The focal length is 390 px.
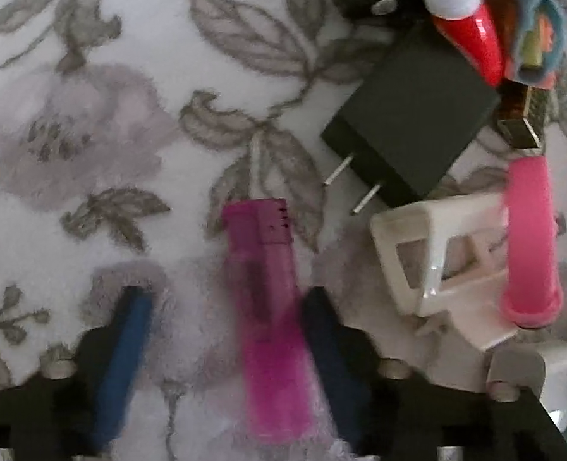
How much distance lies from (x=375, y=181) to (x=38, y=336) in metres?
0.127

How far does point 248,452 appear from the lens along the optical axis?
121mm

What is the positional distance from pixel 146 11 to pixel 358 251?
0.120 metres

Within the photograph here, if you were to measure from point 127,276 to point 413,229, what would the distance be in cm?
9.1

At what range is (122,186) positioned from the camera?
121mm

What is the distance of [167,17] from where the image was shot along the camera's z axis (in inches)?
5.01

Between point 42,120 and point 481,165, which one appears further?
point 481,165

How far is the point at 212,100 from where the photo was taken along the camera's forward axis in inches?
5.03

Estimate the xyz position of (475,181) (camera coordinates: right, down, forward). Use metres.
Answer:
(0.078, -0.018, 0.143)

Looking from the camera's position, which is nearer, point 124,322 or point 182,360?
point 124,322

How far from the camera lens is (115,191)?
0.120m

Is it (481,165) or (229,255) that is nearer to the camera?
(229,255)

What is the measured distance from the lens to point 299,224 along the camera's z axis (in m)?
0.129

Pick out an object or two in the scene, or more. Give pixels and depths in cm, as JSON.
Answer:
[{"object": "black charger", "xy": [413, 122], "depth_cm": 11.1}, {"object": "pink lighter", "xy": [270, 319], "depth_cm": 11.6}]

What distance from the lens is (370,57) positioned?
0.139 metres

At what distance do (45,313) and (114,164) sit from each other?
0.190 ft

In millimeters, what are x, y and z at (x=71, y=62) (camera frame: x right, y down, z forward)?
(-78, -63, 120)

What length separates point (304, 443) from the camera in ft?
0.408
